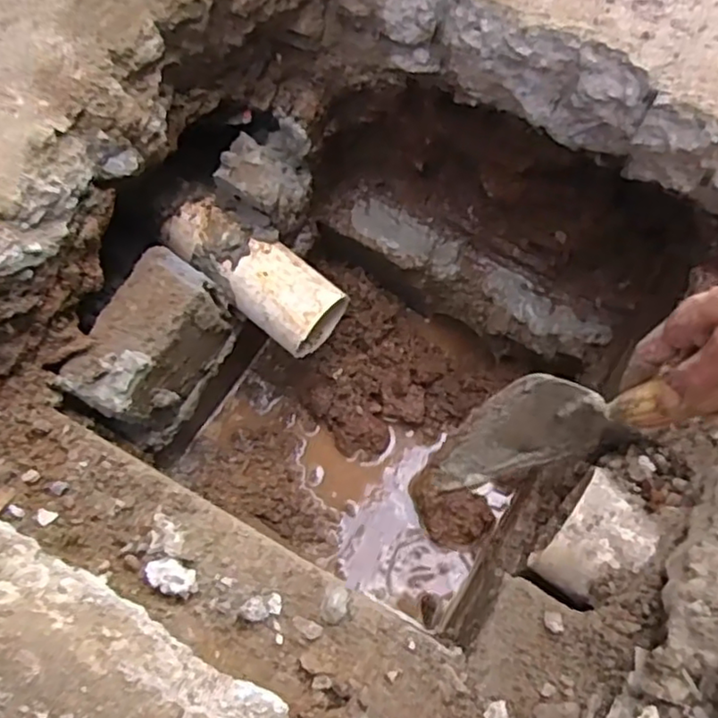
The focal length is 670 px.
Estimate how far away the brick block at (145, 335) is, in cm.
69.9
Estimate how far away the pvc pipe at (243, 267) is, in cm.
75.5
